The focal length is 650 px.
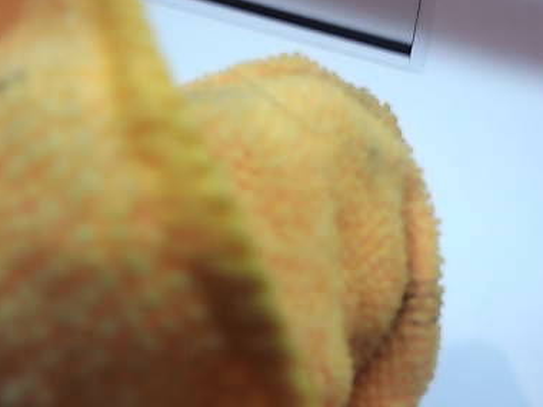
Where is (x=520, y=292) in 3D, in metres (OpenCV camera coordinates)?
(0.184, 0.065, 0.471)

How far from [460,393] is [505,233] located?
131 mm

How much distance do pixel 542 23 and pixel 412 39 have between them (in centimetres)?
13.5

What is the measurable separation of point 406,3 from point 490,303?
29.3 cm

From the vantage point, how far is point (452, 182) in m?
0.510

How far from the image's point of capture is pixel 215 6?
22.52 inches

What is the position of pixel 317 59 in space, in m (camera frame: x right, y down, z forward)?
(0.040, -0.125, 0.555)

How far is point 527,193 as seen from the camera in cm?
51.1

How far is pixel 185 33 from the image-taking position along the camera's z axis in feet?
1.823

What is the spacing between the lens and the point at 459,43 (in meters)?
0.579

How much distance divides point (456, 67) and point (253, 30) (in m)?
0.183

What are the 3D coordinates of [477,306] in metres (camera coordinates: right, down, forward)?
(0.149, 0.074, 0.463)

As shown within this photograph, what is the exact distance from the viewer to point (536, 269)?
0.481 m

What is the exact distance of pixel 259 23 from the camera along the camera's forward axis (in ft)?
1.864

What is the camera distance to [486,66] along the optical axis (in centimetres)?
56.9

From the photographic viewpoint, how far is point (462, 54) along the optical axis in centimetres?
57.3
